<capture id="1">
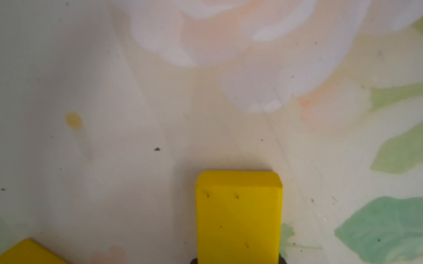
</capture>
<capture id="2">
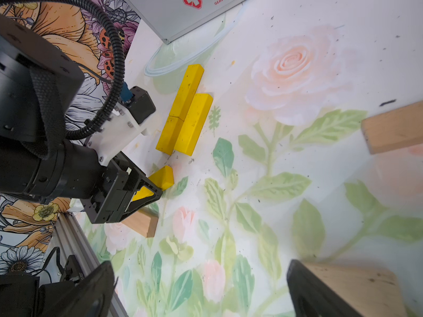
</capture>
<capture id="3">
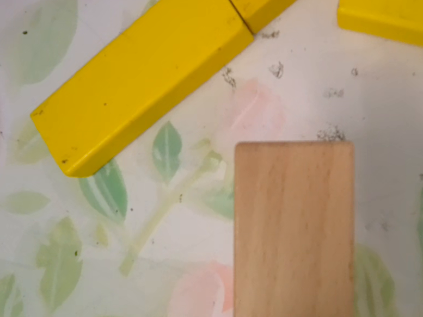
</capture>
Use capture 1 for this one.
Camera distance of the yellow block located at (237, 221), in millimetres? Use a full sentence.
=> From the look of it, the yellow block located at (237, 221) is 73 millimetres from the camera.
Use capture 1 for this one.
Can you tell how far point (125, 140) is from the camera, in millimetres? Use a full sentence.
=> Relative to the camera, point (125, 140) sits at a depth of 92 millimetres.
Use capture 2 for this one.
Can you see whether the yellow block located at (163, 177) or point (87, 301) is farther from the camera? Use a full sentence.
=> Ranking the yellow block located at (163, 177) and point (87, 301) by depth, the farther comes out as the yellow block located at (163, 177).
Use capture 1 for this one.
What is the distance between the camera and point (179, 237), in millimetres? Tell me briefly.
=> The camera sees point (179, 237) at a depth of 95 millimetres.
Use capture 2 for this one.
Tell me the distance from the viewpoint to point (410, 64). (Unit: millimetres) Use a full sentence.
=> From the look of it, point (410, 64) is 160 millimetres from the camera.
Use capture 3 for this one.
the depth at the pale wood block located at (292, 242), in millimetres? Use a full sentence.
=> The pale wood block located at (292, 242) has a depth from the camera of 86 millimetres.
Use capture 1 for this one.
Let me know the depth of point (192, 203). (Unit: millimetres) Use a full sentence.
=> Seen from the camera, point (192, 203) lies at a depth of 91 millimetres.
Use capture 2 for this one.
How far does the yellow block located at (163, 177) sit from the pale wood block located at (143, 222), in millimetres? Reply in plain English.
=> Straight-line distance, the pale wood block located at (143, 222) to the yellow block located at (163, 177): 74 millimetres.
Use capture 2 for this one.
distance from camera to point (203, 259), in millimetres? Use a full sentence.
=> Seen from the camera, point (203, 259) lies at a depth of 212 millimetres.
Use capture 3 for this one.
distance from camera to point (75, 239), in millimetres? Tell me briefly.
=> The depth at point (75, 239) is 177 millimetres.
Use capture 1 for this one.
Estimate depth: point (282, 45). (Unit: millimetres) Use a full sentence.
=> From where the picture was taken, point (282, 45) is about 76 millimetres away.
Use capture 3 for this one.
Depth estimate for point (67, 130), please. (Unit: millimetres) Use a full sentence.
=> From where the picture was taken, point (67, 130) is about 164 millimetres away.
